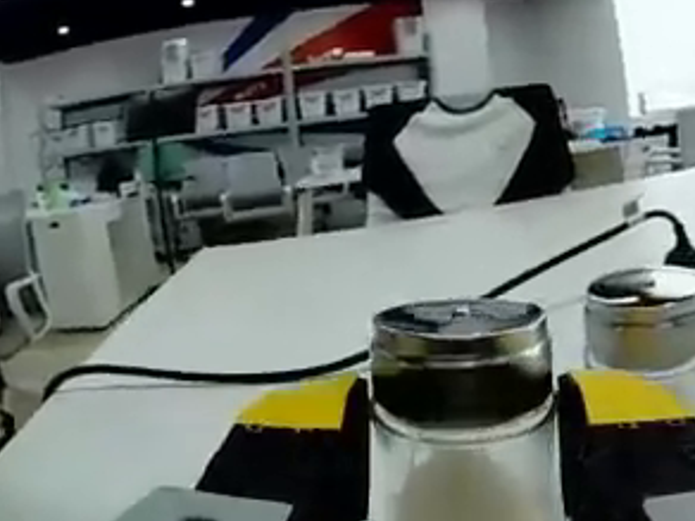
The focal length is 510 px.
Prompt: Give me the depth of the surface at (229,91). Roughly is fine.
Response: Roughly 193 in from the viewpoint.

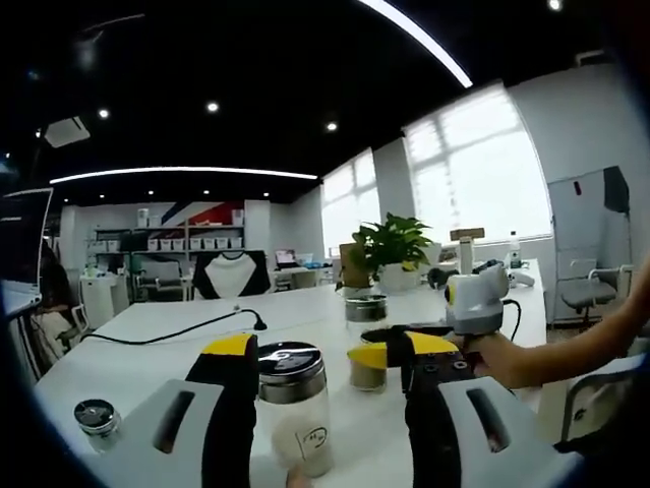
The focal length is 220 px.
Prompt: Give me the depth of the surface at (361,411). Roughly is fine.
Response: Roughly 8 in from the viewpoint.

